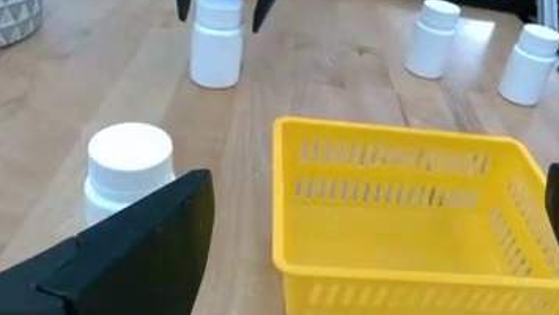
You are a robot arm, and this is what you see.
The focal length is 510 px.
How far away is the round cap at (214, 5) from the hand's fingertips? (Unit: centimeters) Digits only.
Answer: 30.6
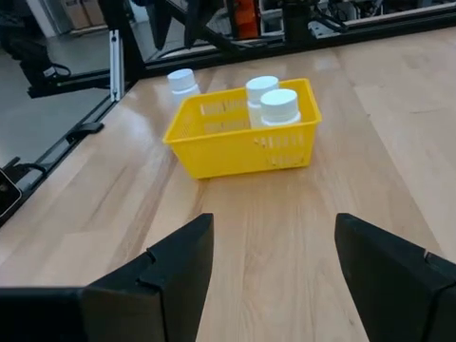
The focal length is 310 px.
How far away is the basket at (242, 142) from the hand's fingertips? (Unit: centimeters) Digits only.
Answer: 19.6
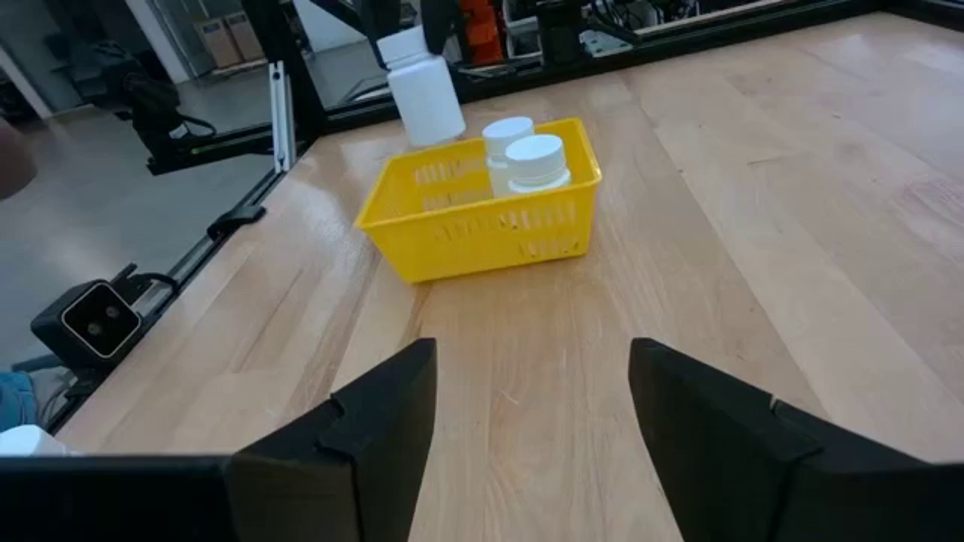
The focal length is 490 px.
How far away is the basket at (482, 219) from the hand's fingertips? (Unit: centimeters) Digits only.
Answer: 19.7
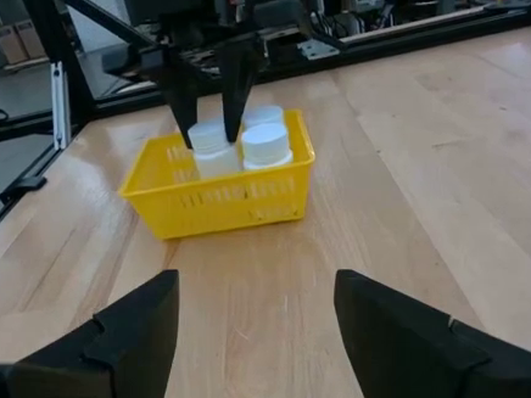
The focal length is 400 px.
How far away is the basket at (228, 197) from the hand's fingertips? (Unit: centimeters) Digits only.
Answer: 20.2
